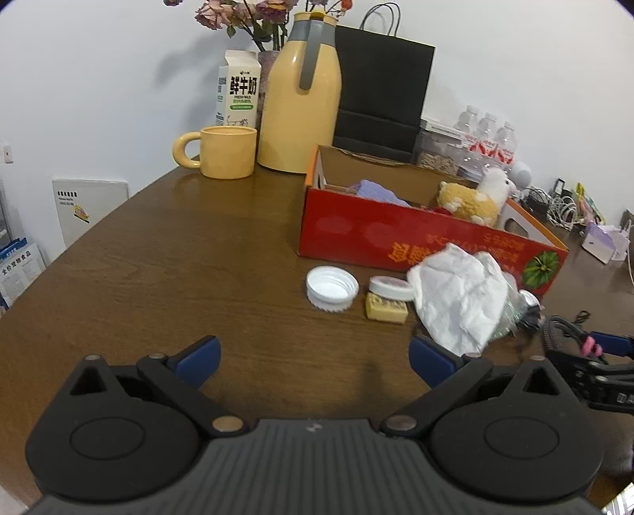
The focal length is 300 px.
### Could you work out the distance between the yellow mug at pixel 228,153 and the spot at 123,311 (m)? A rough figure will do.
0.32 metres.

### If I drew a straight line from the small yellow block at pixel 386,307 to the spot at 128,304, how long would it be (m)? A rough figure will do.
0.20 metres.

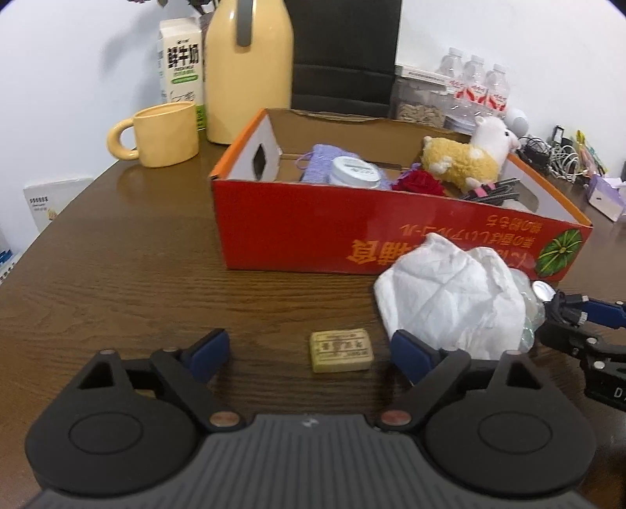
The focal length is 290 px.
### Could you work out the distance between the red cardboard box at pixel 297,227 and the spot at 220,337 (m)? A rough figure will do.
0.08 metres.

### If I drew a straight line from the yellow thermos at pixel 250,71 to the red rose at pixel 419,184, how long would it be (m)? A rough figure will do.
0.28 metres.

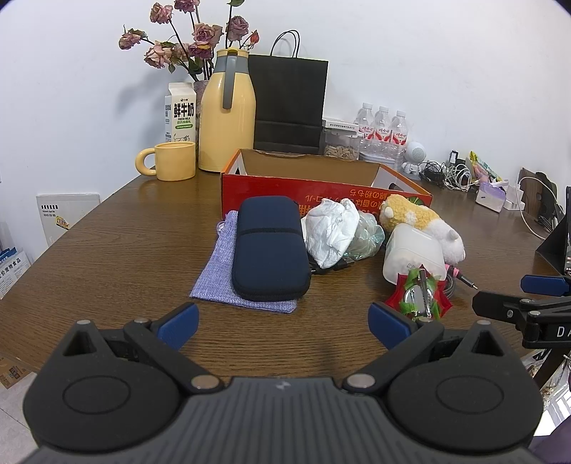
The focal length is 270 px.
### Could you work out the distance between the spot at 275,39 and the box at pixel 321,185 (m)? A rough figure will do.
0.65 metres.

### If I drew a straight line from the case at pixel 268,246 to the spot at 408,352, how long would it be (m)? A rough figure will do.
0.20 metres.

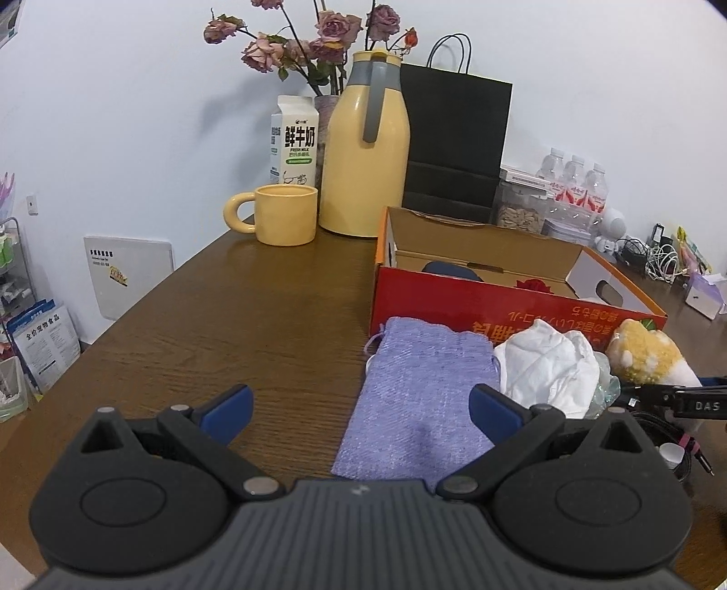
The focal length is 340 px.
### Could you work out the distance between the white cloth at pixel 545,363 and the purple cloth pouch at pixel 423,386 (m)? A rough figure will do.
0.09 metres.

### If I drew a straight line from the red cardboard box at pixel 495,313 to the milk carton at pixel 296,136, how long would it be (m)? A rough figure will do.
0.48 metres.

